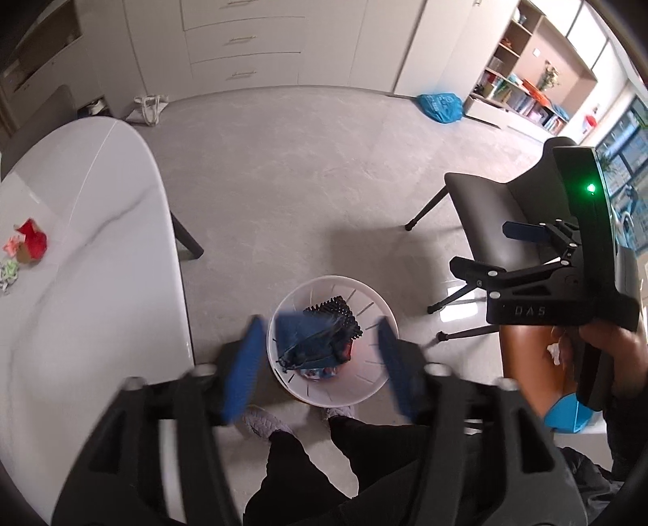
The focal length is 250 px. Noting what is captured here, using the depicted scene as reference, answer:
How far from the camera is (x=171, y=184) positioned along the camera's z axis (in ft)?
3.816

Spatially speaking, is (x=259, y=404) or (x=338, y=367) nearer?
(x=338, y=367)

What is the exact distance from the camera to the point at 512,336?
0.564 metres

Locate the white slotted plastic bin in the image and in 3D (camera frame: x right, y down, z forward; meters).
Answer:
(367, 391), at (0.092, 0.250, 0.437)

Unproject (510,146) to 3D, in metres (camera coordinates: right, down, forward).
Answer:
(2.055, -1.255, 1.876)

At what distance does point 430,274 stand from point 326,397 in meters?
0.894

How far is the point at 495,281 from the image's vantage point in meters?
0.138

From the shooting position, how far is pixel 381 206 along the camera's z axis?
4.105 feet

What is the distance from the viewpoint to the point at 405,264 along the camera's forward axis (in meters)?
1.138

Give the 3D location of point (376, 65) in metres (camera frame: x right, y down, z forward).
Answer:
(0.441, -1.530, 1.449)

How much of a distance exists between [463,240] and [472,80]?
165.1 centimetres

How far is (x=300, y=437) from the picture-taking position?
78.9cm

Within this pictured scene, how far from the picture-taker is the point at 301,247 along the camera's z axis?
110.4 cm

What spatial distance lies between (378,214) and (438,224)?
0.363 metres

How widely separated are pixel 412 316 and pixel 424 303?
9.4 cm

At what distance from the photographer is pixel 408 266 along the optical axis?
3.736 ft

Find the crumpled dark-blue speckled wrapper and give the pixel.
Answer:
[310, 338]

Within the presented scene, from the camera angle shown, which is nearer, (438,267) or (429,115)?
(438,267)

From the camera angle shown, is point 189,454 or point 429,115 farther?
point 429,115
